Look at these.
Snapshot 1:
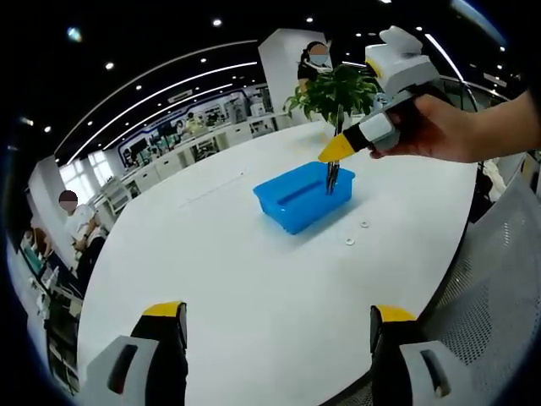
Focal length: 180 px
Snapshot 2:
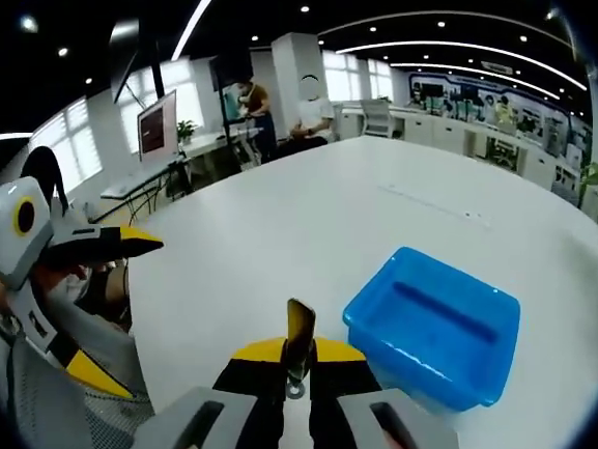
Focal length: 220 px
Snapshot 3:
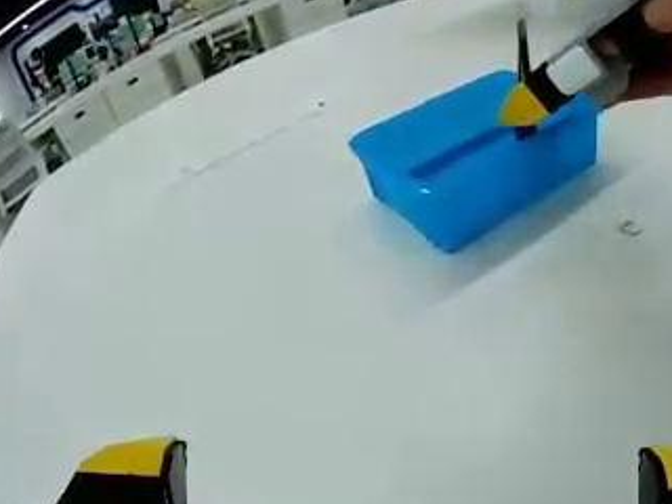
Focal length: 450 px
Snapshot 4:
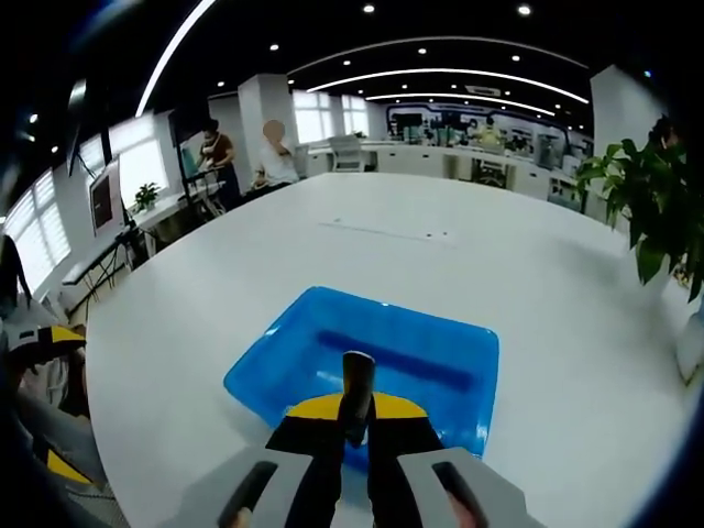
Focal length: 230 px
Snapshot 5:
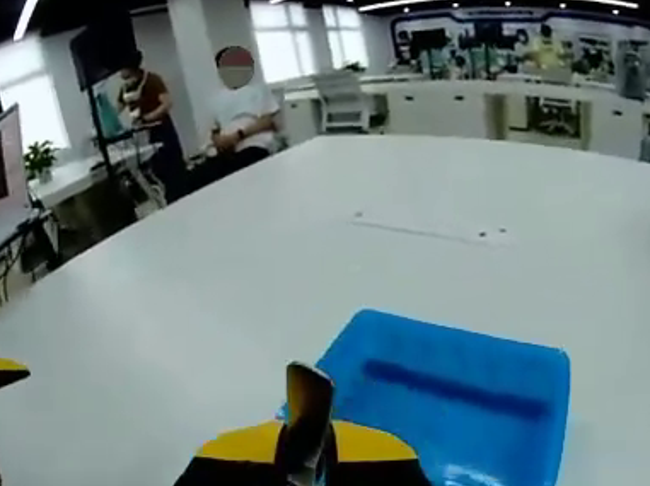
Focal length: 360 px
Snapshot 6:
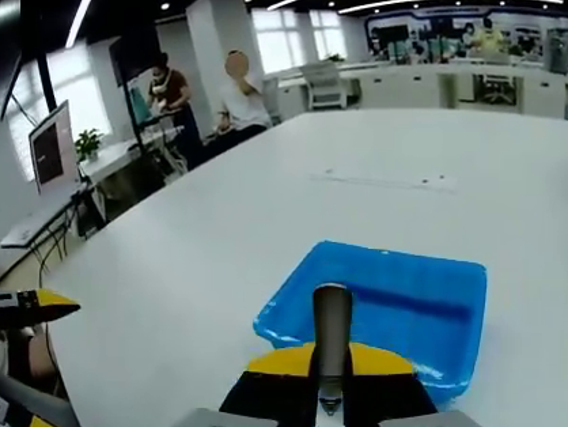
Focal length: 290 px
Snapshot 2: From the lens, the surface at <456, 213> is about 373 millimeters away.
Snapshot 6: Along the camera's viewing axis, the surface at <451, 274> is 218 millimeters out.
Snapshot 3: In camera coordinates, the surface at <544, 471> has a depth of 162 millimeters.
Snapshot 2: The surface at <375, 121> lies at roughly 2603 millimeters from the camera.
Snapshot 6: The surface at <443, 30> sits 3999 millimeters from the camera.
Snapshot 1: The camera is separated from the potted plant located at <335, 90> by 503 millimeters.
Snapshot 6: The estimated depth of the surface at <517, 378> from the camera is 144 millimeters.
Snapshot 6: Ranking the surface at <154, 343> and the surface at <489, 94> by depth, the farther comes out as the surface at <489, 94>.
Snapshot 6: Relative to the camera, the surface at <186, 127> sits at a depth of 2470 millimeters.
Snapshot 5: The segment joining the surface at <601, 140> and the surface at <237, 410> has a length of 2633 millimeters.
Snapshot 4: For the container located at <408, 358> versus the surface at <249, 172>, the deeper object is the surface at <249, 172>.
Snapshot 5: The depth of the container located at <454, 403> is 242 millimeters.
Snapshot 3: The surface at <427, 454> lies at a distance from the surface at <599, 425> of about 83 millimeters.
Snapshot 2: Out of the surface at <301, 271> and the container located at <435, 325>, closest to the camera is the container located at <435, 325>.
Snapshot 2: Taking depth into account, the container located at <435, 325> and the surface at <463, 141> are 2533 millimeters apart.
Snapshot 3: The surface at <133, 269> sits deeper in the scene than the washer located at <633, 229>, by 186 millimeters.
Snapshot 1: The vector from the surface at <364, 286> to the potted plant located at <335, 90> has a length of 642 millimeters.
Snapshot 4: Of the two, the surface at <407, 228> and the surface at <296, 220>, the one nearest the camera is the surface at <407, 228>.
